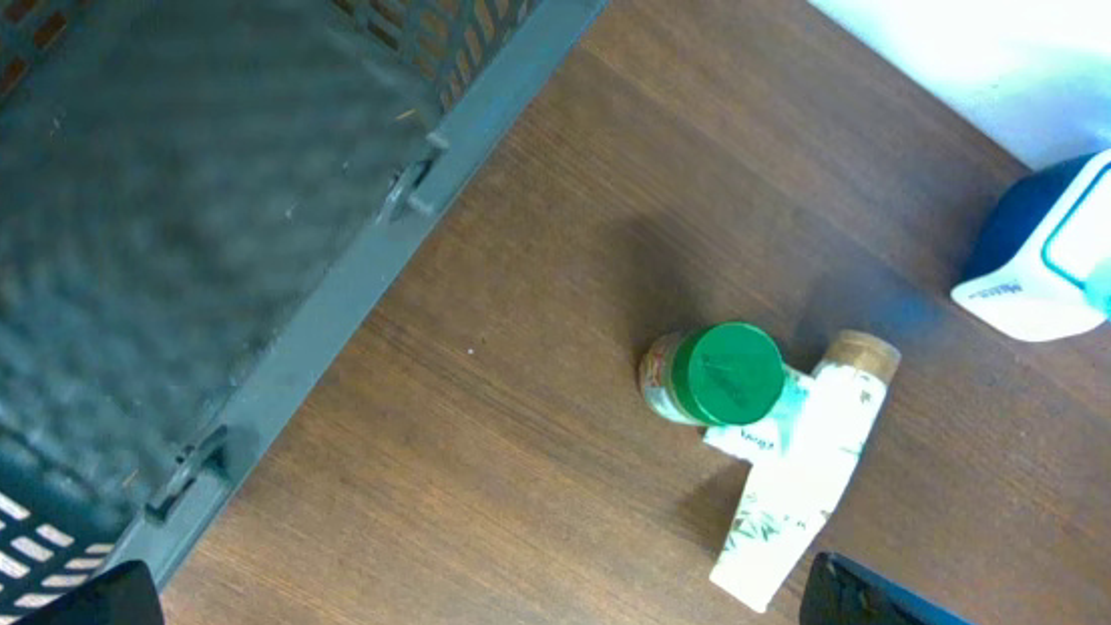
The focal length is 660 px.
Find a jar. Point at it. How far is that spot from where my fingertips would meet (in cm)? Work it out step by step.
Where the fingertips would meet: pixel (480, 593), depth ≈ 9.5 cm
Jar: pixel (714, 372), depth ≈ 40.6 cm
Ahead = object depth - fingertip depth = 40.6 - 9.5 = 31.1 cm
Right of the fingertips ≈ 14.3 cm
Down from the fingertips ≈ -2.8 cm
Distance = sqrt(ahead^2 + right^2 + down^2) = sqrt(31.1^2 + 14.3^2 + (-2.8)^2) = 34.3 cm
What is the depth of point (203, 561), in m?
0.432
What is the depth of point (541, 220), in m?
0.482
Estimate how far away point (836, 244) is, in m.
0.519
